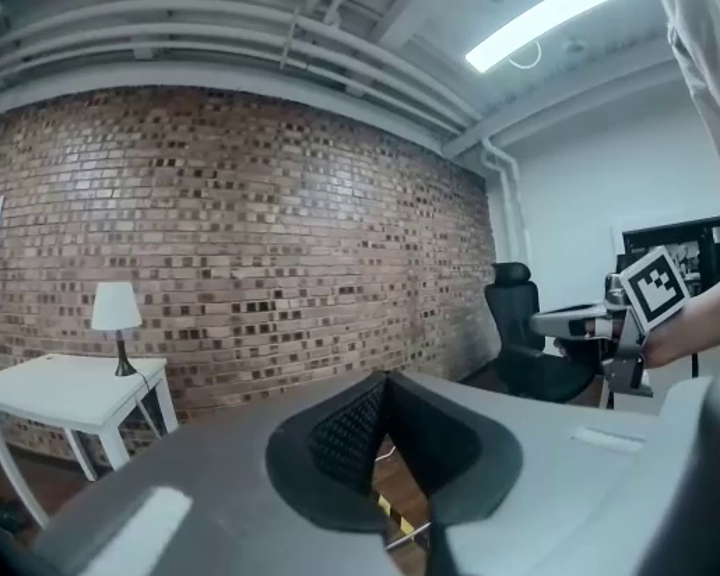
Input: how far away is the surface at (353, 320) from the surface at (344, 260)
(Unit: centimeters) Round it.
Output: Roughly 38 centimeters.
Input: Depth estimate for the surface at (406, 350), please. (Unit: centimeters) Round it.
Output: Somewhere near 154 centimeters.
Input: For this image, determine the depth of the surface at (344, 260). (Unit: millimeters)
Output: Its depth is about 1321 millimeters.
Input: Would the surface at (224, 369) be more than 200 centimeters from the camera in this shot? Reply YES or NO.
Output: NO
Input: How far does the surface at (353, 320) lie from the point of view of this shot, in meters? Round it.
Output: About 1.34 meters from the camera.
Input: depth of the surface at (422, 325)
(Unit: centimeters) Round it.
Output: Approximately 162 centimeters.
